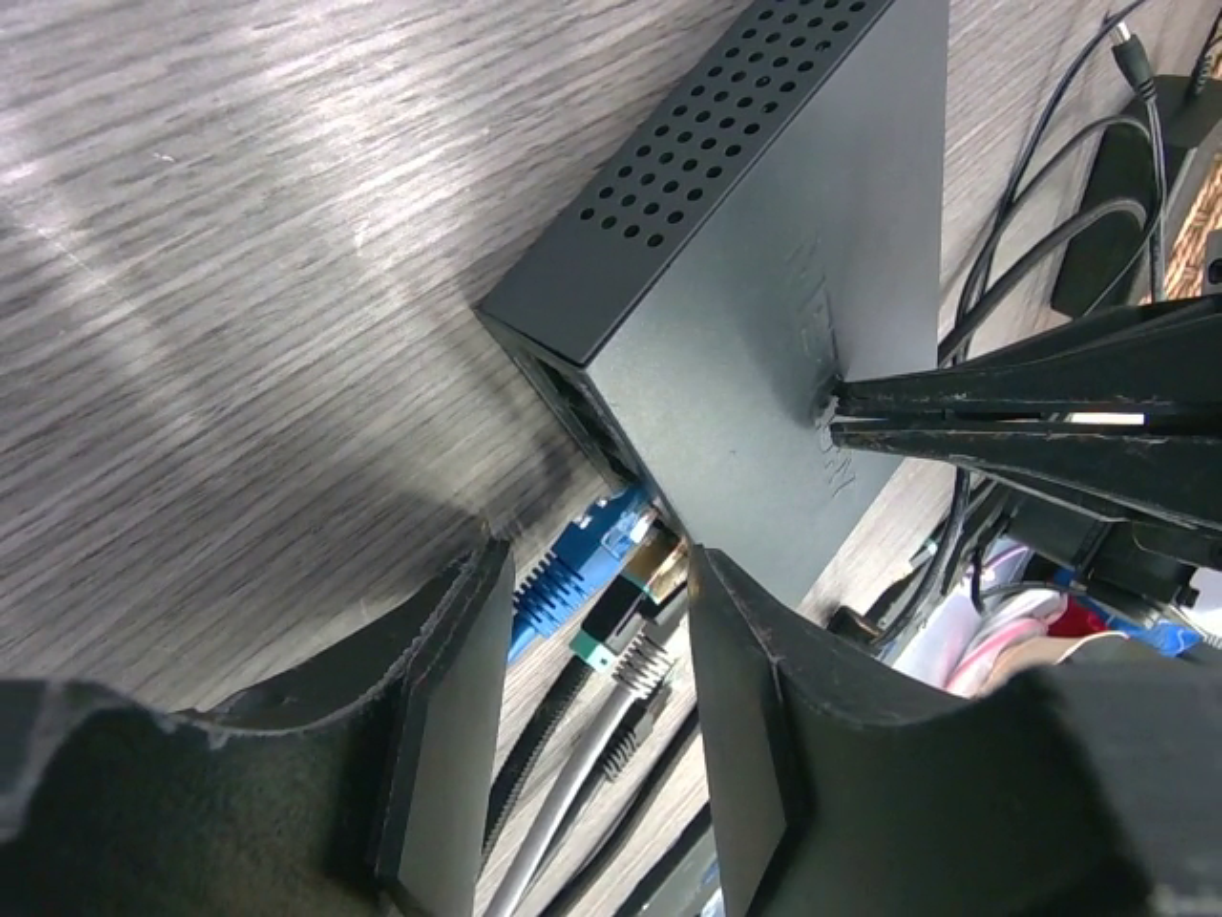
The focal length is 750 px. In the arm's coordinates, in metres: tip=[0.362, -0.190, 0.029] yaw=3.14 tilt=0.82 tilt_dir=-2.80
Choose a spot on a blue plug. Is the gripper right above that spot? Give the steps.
Blue plug: at (587, 554)
Spot straight below the gripper: (585, 547)
Gap right in the image ≈ 0.000 m
Gap up in the image ≈ -0.001 m
Image right, in the arm's axes = (cos(yaw), sin(yaw)) = (cos(3.14), sin(3.14)) = (-1.000, 0.002)
Image up, in the arm's axes = (-sin(yaw), cos(yaw)) = (-0.002, -1.000)
Move = gap right · image right + gap up · image up = 0.000 · (-1.000, 0.002) + (-0.001) · (-0.002, -1.000) = (0.000, 0.001) m
Goal = tip + move = (0.362, -0.190) + (0.000, 0.001) = (0.362, -0.189) m
Distance to move = √(0.000² + 0.001²) = 0.001 m
Lined up (within 0.02 m)? 0.001 < 0.02, so yes
